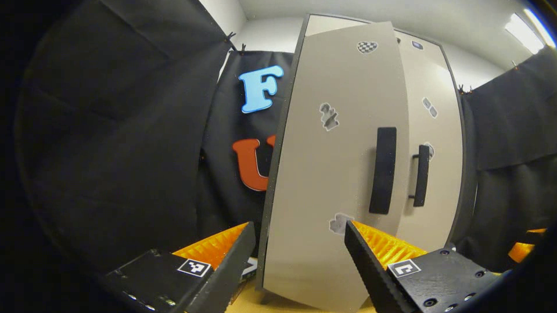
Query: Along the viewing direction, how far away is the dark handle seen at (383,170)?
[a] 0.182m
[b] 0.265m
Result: b
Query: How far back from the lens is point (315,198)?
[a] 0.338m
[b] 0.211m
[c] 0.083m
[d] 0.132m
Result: a
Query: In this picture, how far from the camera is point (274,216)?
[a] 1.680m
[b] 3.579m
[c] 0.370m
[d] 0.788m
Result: c
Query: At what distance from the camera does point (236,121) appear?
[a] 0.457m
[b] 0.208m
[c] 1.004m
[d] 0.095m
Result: c
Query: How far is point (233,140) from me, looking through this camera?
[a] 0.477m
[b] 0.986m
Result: b
